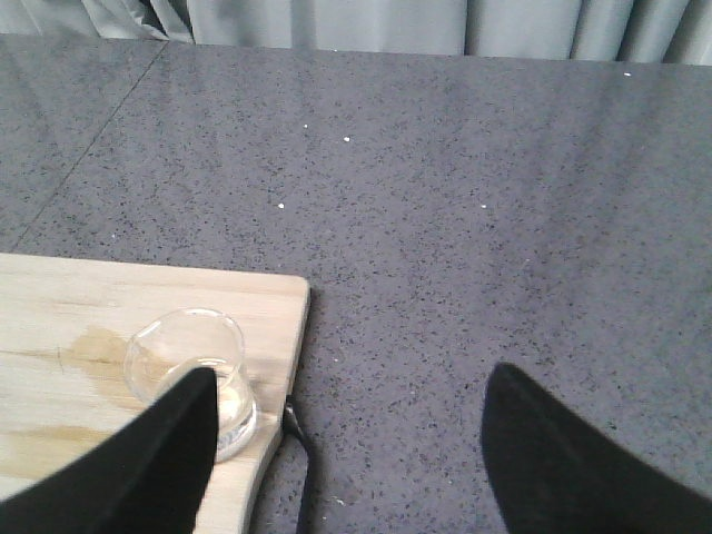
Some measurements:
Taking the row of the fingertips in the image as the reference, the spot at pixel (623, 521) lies below it.
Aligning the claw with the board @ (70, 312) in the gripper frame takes 167 mm left and 73 mm down.
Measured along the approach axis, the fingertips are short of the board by 192 mm.
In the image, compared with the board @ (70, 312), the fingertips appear lower.
